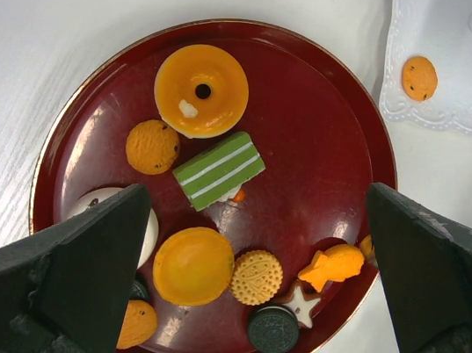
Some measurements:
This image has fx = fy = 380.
The camera sees the orange fish-shaped sweet at 334,265 at a depth of 34.6 centimetres.
The real-world length of the orange fish-shaped sweet at 334,265 comes to approximately 6.1 centimetres.
